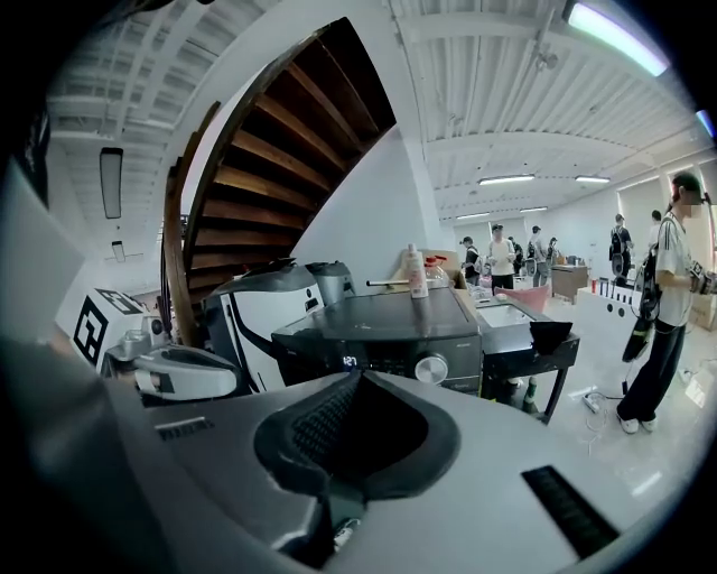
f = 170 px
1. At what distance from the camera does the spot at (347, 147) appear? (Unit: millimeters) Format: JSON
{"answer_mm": 1438}
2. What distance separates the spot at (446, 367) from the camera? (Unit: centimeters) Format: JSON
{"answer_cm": 29.1}
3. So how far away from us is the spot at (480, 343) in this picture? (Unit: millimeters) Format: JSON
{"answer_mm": 284}
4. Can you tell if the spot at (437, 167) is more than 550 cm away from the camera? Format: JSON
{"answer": false}
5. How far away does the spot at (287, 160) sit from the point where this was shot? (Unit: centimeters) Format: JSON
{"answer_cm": 115.3}
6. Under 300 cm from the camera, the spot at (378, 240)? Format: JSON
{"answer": true}
